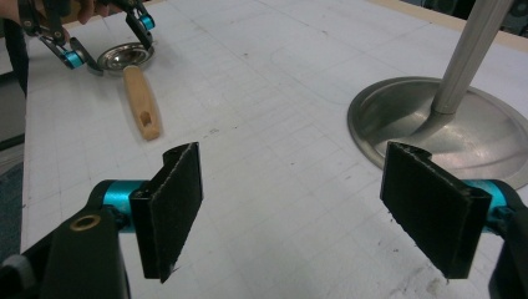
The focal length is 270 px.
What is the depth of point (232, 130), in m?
0.253
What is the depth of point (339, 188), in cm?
19.9
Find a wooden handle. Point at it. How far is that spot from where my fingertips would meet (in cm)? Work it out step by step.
Where the fingertips would meet: at (285, 165), depth: about 11.2 cm
Wooden handle: at (140, 96), depth: about 27.5 cm
Ahead = object depth - fingertip depth = 27.5 - 11.2 = 16.3 cm
Right of the fingertips: about -13.5 cm
Down from the fingertips: about -6.0 cm
Straight-line distance = sqrt(ahead^2 + right^2 + down^2) = sqrt(16.3^2 + (-13.5)^2 + (-6.0)^2) = 22.0 cm
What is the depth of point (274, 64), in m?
0.329
